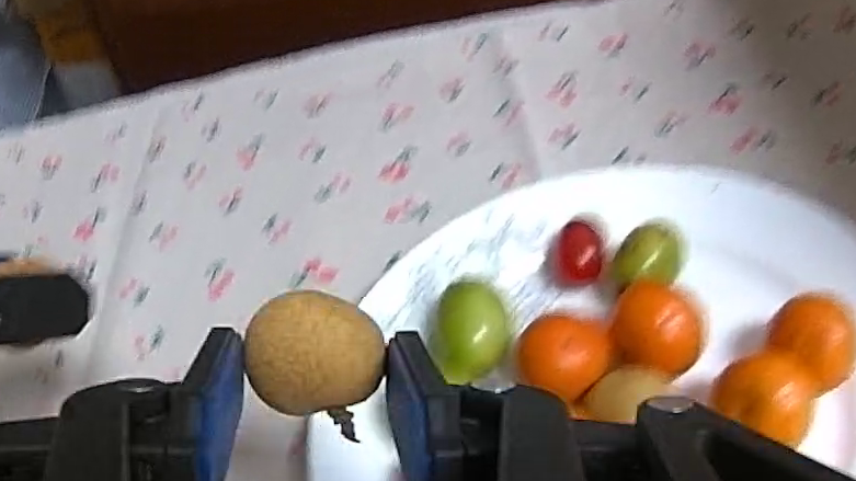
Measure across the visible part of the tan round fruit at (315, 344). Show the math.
Actual size ≈ 2.1 cm
Endpoints: (315, 291), (315, 413)
Apparent size = 413 − 291 = 122 px
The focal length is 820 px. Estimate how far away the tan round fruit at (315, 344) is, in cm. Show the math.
Distance from the camera = focal length × actual size / apparent size = 820 × 2.1 / 122 = 14.1 cm
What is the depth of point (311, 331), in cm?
13.4
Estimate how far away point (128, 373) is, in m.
0.31
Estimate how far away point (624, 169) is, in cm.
30.1
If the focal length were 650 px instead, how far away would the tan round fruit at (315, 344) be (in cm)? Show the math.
Distance from the camera = focal length × actual size / apparent size = 650 × 2.1 / 122 = 11.2 cm
